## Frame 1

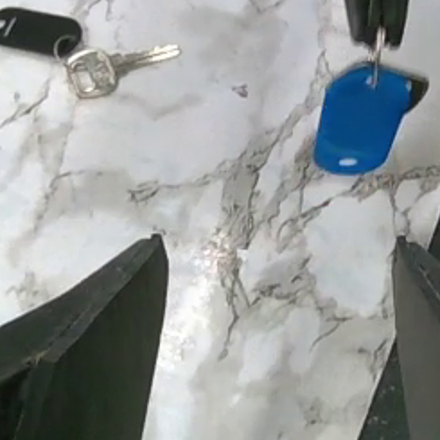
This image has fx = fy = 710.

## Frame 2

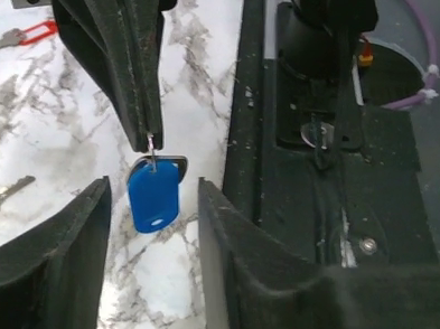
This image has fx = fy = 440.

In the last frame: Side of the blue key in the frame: left.
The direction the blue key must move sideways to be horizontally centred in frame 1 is left.
